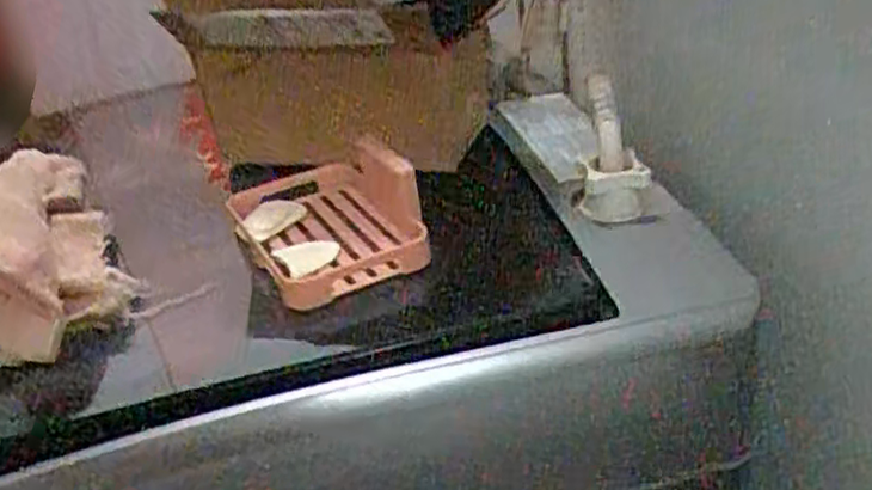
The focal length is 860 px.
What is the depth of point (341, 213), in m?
0.470
